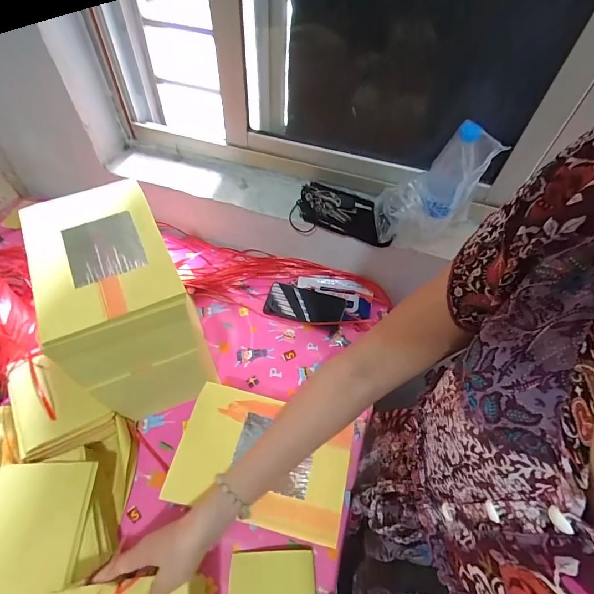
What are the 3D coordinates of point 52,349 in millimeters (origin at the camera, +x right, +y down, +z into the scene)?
(-276, 59, 394)

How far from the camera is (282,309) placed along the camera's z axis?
2239 mm

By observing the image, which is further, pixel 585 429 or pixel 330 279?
pixel 330 279

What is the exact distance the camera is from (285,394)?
2.144 ft

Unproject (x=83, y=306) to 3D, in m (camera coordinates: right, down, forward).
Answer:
(-0.253, 0.011, 0.412)

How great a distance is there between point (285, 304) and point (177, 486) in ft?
5.854

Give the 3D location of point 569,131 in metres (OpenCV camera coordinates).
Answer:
(0.429, -0.261, 0.546)

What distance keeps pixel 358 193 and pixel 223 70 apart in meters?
0.393

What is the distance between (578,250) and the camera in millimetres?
193

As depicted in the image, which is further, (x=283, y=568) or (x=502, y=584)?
(x=283, y=568)

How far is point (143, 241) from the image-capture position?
0.485 m

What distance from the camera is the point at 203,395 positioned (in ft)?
1.715

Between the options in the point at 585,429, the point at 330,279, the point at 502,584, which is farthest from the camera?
the point at 330,279

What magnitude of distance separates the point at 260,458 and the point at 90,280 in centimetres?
30.4

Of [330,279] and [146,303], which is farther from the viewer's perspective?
[330,279]

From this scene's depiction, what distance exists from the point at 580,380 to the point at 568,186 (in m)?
0.113

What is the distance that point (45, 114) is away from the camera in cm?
73.9

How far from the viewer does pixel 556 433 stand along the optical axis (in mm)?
188

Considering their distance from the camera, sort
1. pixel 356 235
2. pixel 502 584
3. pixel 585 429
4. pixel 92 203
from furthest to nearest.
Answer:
pixel 356 235
pixel 92 203
pixel 502 584
pixel 585 429

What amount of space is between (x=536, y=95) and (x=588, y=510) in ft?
1.940

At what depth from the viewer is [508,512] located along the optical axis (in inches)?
8.34

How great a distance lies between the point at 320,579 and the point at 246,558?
0.109m

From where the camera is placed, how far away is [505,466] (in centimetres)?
21.0
